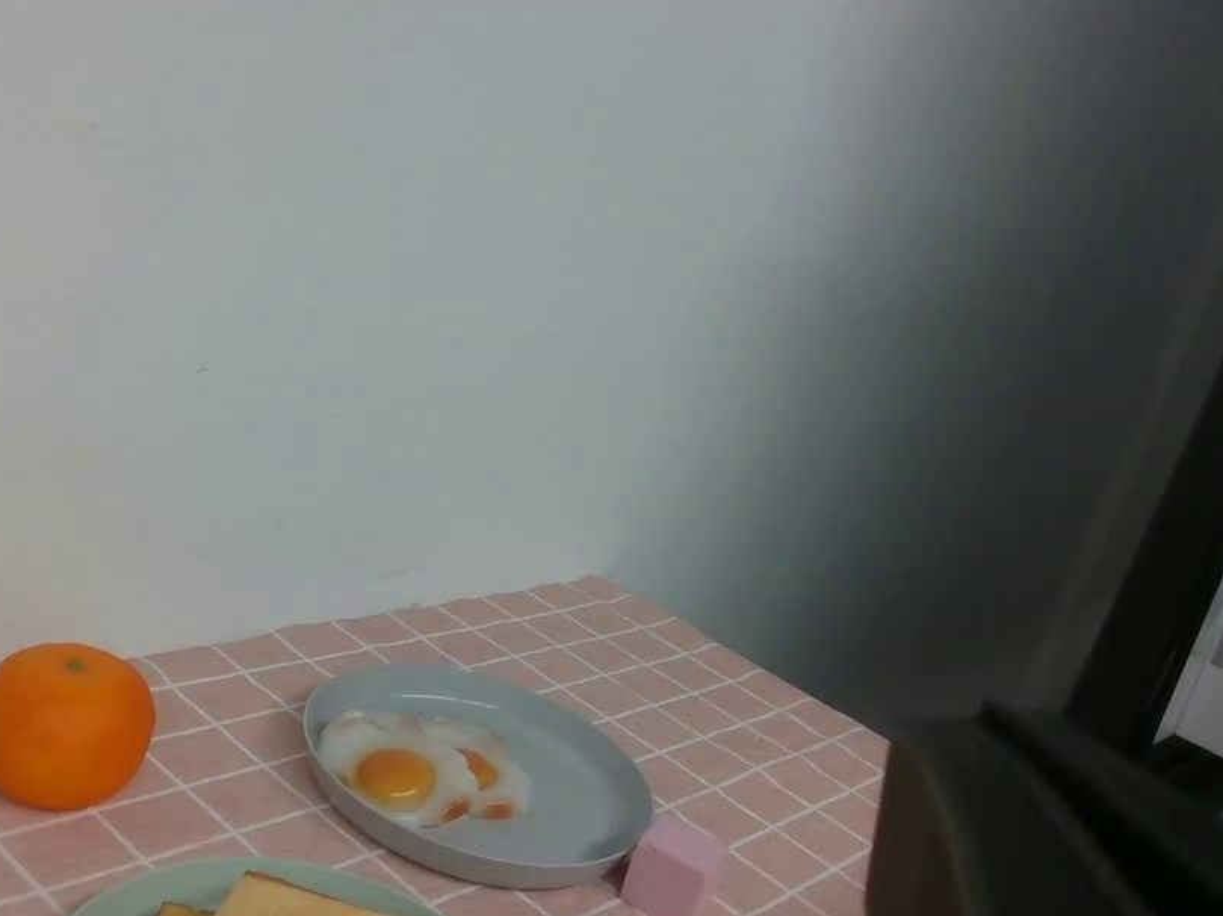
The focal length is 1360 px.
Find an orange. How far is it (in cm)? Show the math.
Location: (65, 709)
Opposite edges: (61, 644), (61, 809)
Size in the image = 809 - 644 = 165 px
Real size ≈ 7.0 cm
Depth = focal length * real size / size in the image = 1360 * 7.0 / 165 = 57.7 cm
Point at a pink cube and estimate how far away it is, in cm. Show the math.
Location: (676, 860)
Opposite edges: (647, 913), (698, 829)
Size in the image = sqrt((698 - 647)^2 + (913 - 829)^2) = 98 px
Real size ≈ 4.7 cm
Depth = focal length * real size / size in the image = 1360 * 4.7 / 98 = 65.2 cm
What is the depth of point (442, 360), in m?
0.81
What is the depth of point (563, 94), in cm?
78.6
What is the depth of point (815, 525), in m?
1.23
